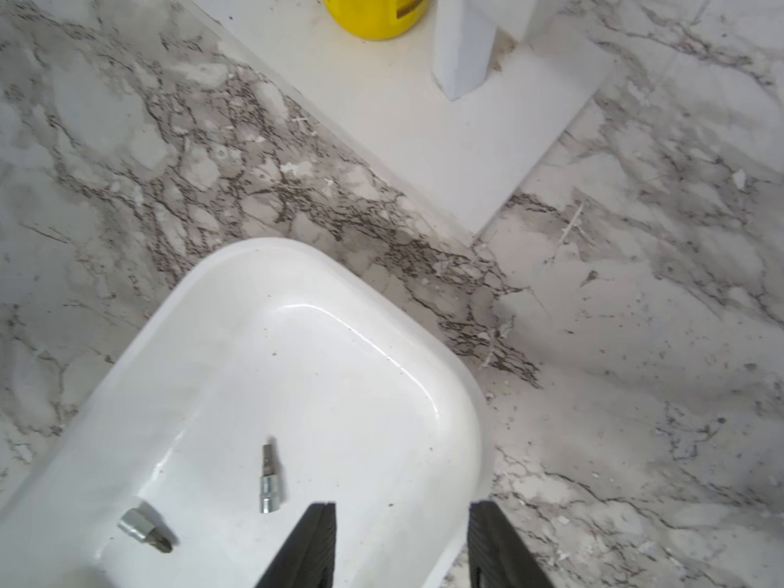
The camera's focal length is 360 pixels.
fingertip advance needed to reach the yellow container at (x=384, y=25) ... 21.5 centimeters
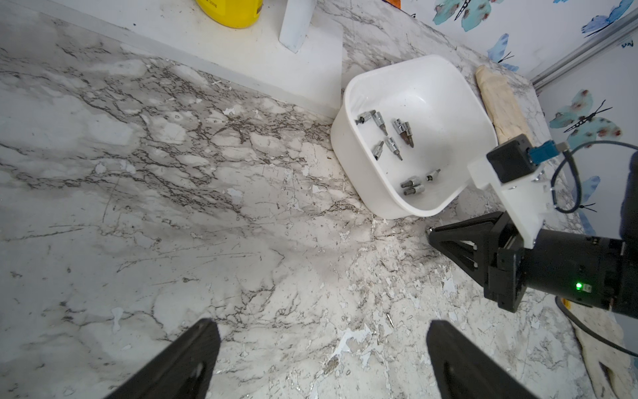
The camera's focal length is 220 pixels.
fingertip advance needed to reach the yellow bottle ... 23.5 centimeters
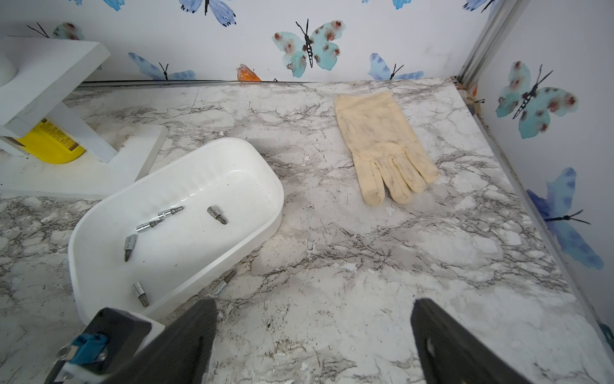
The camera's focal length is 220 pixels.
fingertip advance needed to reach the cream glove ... 30.8 centimeters
